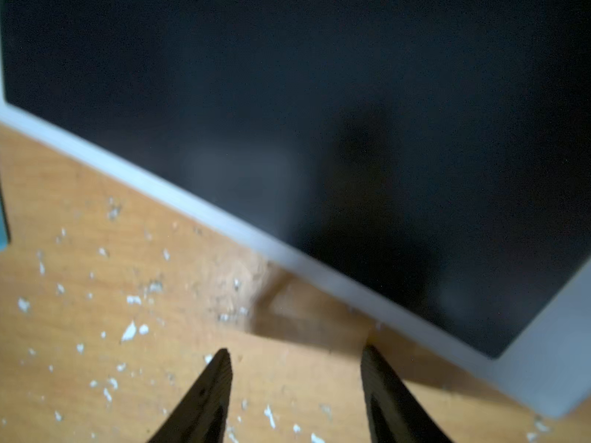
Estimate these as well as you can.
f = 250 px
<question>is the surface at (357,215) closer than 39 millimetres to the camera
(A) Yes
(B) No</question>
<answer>(B)</answer>
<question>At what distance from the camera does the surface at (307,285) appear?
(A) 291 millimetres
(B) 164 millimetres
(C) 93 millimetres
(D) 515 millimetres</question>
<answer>(C)</answer>
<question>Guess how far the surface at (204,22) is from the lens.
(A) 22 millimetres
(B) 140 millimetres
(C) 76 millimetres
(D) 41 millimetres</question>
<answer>(C)</answer>
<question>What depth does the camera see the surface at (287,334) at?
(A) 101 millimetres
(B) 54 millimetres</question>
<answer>(A)</answer>
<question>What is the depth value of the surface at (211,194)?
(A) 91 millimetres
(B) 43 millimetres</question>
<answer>(A)</answer>
